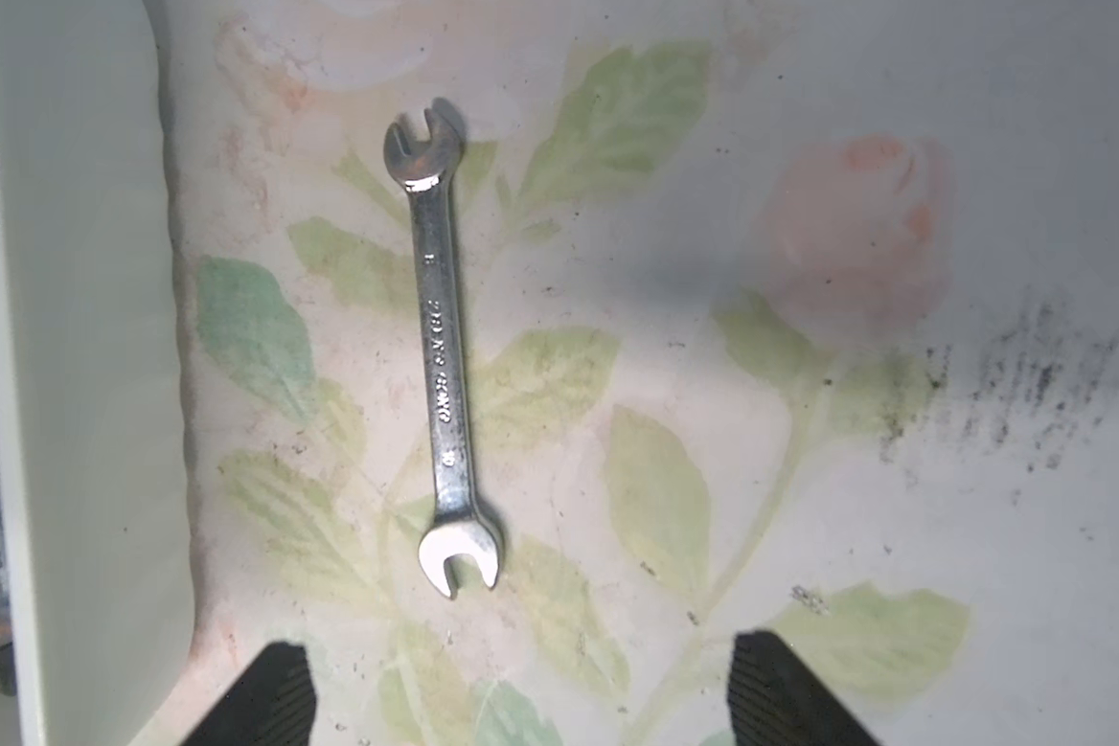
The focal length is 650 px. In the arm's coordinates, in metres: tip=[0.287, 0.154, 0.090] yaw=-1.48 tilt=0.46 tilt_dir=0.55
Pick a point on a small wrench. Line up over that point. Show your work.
Small wrench: pixel (459, 534)
Where the gripper would land: (563, 472)
Offset right in the image ≈ -0.028 m
Offset up in the image ≈ -0.018 m
Image right, in the arm's axes = (cos(yaw), sin(yaw)) = (cos(-1.48), sin(-1.48)) = (0.091, -0.996)
Image up, in the arm's axes = (-sin(yaw), cos(yaw)) = (0.996, 0.091)
Move = offset right · image right + offset up · image up = -0.028 · (0.091, -0.996) + (-0.018) · (0.996, 0.091) = (-0.020, 0.026) m
Target = tip + move = (0.287, 0.154) + (-0.020, 0.026) = (0.267, 0.180) m
Distance to move = √((-0.020)² + 0.026²) = 0.033 m
Lined up before moving (within 0.02 m)? 0.033 ≥ 0.02, so no
